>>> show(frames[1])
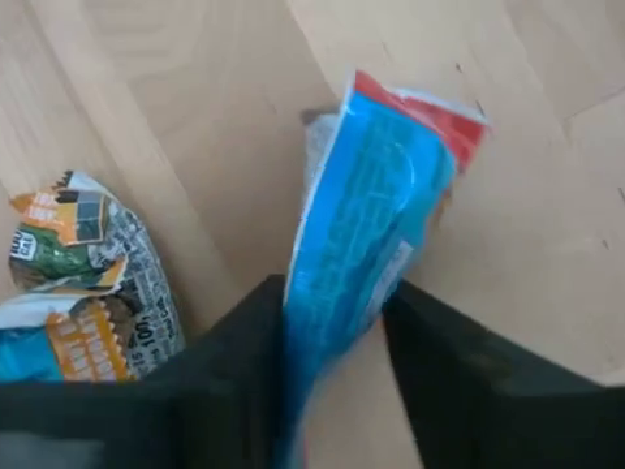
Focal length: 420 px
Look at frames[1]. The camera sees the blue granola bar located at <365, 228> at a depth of 7.0 cm.
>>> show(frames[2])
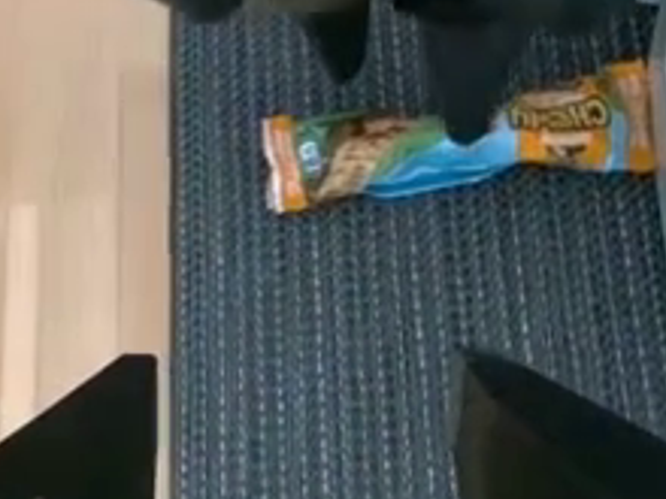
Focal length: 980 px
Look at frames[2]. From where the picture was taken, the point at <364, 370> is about 37.0 cm away.
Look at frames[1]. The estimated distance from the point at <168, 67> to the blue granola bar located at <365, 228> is 6.5 cm.
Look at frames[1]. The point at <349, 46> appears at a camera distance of 9.6 cm.
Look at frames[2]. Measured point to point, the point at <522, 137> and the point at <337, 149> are 6.5 cm apart.
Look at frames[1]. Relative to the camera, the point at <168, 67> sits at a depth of 9.9 cm.
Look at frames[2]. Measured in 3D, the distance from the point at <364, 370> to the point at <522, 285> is 6.5 cm.
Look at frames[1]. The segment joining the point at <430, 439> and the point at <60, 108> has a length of 11.3 cm.
